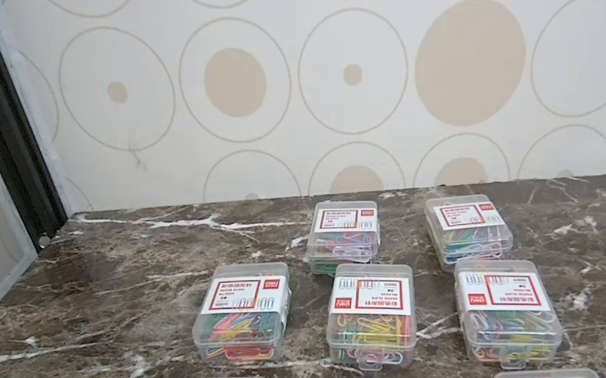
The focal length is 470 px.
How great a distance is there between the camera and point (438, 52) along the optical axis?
0.462 metres

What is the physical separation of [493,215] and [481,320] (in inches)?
4.66

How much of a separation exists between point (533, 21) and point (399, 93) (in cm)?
13.3

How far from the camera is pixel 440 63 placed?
0.465 metres

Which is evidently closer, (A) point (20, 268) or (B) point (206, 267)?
(B) point (206, 267)

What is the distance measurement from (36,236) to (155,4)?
24.8 centimetres

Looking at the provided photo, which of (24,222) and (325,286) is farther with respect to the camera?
(24,222)

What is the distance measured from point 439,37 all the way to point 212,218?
0.855 ft

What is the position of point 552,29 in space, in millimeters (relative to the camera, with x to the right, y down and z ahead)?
(232, -135, 452)

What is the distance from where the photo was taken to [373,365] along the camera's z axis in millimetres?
259

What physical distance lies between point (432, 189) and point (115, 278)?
0.291 meters

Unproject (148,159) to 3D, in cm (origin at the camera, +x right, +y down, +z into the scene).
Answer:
(-15.4, -2.3, 50.4)

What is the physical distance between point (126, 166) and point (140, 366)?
0.263 m

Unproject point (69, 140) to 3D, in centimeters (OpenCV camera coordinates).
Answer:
(-22.7, -3.9, 49.9)

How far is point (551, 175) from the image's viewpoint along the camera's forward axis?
0.497 m

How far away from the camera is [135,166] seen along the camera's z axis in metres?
0.507

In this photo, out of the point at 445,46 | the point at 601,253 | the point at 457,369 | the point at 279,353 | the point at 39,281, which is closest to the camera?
the point at 457,369

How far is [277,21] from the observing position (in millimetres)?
456

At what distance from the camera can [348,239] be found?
1.147 ft

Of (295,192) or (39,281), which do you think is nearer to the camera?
(39,281)

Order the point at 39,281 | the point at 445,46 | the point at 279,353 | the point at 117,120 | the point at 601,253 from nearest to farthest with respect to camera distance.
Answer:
the point at 279,353 → the point at 601,253 → the point at 39,281 → the point at 445,46 → the point at 117,120

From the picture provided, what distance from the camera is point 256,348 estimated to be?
0.892 ft

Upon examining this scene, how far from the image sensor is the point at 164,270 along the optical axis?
1.243ft
